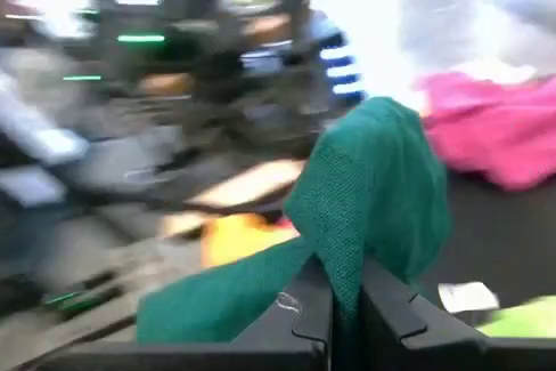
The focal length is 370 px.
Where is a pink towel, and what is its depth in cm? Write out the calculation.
Location: (518, 132)
Opposite edges: (510, 190), (512, 86)
Size in the image = sqrt((512 - 510)**2 + (190 - 86)**2) = 104 px
Physical size ~ 16.0 cm
Distance from the camera = focal length * physical size / size in the image = 370 * 16.0 / 104 = 56.9 cm
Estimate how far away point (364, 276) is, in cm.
8.4
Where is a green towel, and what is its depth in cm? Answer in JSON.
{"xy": [367, 201], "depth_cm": 9.3}
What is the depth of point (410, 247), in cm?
11.9
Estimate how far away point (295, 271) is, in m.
0.11
